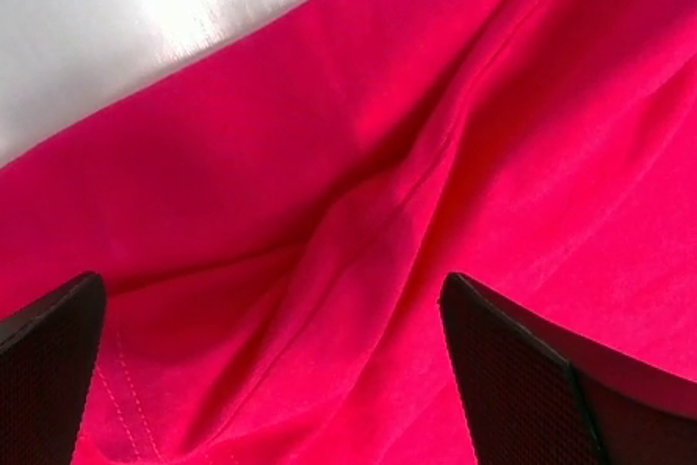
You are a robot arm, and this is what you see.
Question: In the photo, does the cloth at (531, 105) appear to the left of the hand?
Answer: Nope.

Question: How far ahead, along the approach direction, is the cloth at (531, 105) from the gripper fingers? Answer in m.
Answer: 0.040

